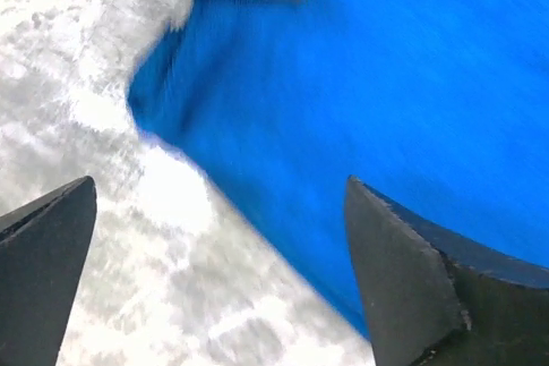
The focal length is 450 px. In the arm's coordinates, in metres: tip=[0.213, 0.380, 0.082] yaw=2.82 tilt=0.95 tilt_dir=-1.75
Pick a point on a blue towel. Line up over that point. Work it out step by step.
Blue towel: at (423, 75)
Spot straight below the gripper: (251, 183)
Gap right in the picture ≈ 0.079 m
Gap up in the picture ≈ 0.050 m
Picture right, in the arm's axes = (cos(yaw), sin(yaw)) = (cos(2.82), sin(2.82)) = (-0.949, 0.316)
Picture up, in the arm's axes = (-sin(yaw), cos(yaw)) = (-0.316, -0.949)
Move = gap right * picture right + gap up * picture up = 0.079 * (-0.949, 0.316) + 0.050 * (-0.316, -0.949) = (-0.091, -0.022) m
New position = tip + move = (0.213, 0.380) + (-0.091, -0.022) = (0.122, 0.358) m
Length of the move = sqrt((-0.091)^2 + (-0.022)^2) = 0.094 m
Already lined up (within 0.02 m)? 0.094 >= 0.02, so no
